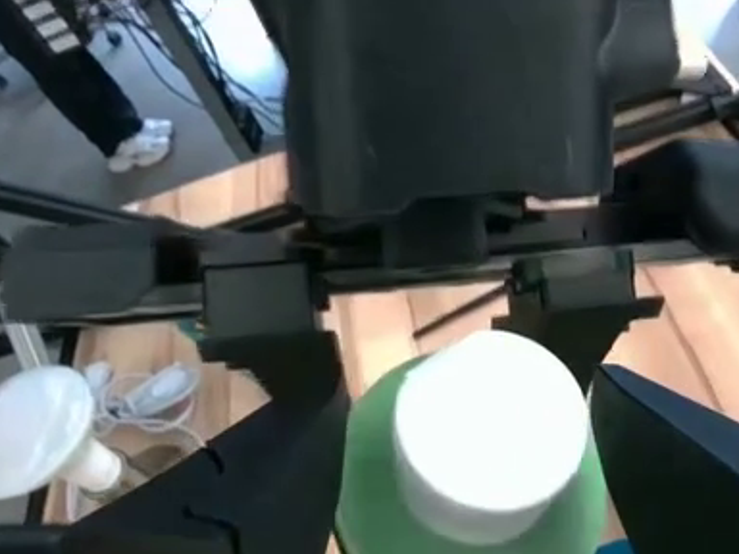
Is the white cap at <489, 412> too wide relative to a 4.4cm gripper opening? No.
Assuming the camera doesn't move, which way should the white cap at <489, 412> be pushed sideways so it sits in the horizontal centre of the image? Left.
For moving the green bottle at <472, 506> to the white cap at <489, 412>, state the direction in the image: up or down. Up.
